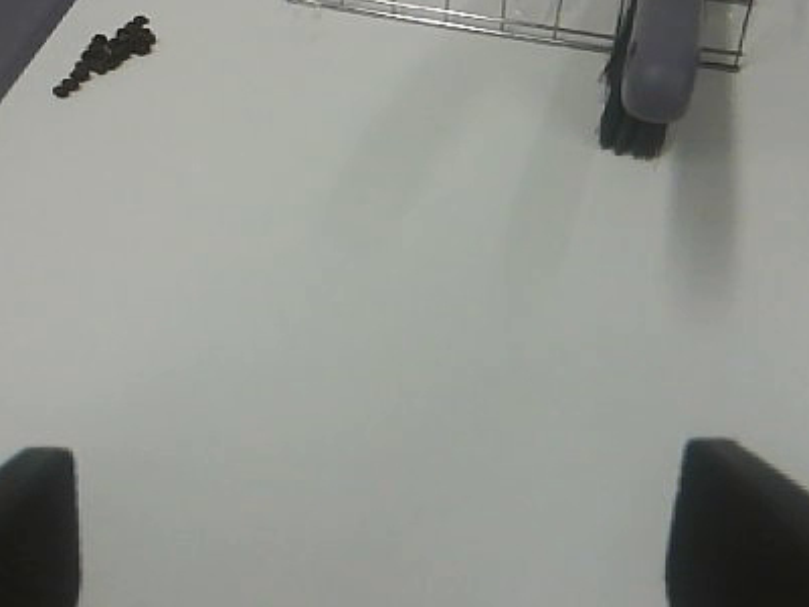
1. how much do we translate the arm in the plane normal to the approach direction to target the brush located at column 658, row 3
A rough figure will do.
5 inches to the right and 1 inch up to line up with the brush located at column 658, row 3.
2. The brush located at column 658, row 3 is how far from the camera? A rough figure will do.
The depth is 17 inches.
